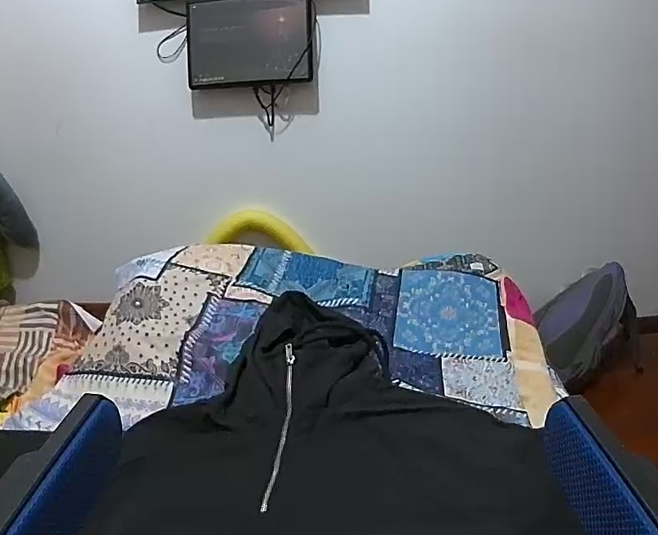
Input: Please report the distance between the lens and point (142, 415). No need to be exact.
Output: 0.7m
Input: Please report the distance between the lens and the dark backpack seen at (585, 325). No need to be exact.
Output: 1.4m
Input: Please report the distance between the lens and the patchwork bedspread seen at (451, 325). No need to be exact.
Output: 0.9m
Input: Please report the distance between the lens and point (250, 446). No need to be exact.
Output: 0.5m
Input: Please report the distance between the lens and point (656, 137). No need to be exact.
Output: 1.5m
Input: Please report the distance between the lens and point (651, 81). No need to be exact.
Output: 1.5m
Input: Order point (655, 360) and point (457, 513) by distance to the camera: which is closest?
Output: point (457, 513)
